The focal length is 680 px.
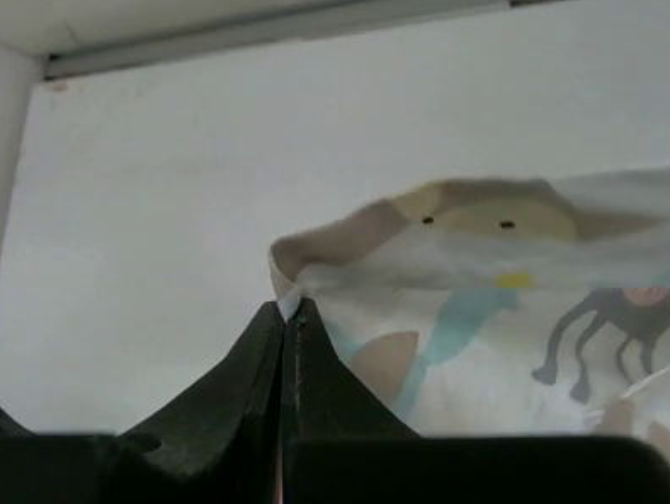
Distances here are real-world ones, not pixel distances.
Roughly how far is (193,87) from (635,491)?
66.2 centimetres

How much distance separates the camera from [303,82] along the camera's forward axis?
1.901 ft

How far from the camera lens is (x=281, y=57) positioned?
1.960 feet

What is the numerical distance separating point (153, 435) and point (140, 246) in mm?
606

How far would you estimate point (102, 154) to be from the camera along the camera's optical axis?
71.1 centimetres

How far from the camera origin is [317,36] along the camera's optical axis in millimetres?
582

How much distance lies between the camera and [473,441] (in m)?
0.03

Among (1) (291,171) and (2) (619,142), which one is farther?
(1) (291,171)

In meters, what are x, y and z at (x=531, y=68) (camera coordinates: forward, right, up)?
(0.472, 0.138, 0.129)

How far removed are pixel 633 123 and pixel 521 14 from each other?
117 millimetres

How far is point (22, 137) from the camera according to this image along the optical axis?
0.81 metres

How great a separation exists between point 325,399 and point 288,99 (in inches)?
20.52

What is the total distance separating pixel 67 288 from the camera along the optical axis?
70.8 cm

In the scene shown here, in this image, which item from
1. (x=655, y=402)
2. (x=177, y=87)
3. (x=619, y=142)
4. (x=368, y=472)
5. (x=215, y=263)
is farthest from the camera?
(x=177, y=87)

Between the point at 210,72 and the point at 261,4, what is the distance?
8.1cm

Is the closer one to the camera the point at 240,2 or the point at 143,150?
the point at 240,2

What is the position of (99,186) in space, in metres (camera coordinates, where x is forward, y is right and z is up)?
(0.705, -0.251, 0.070)

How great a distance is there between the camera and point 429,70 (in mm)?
515

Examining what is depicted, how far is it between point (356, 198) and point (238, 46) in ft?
0.69

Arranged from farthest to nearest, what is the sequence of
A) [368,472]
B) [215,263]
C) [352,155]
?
1. [215,263]
2. [352,155]
3. [368,472]

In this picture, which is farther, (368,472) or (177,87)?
(177,87)

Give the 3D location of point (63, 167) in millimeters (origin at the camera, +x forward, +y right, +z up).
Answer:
(745, -306, 95)

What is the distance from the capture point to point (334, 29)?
22.60 inches
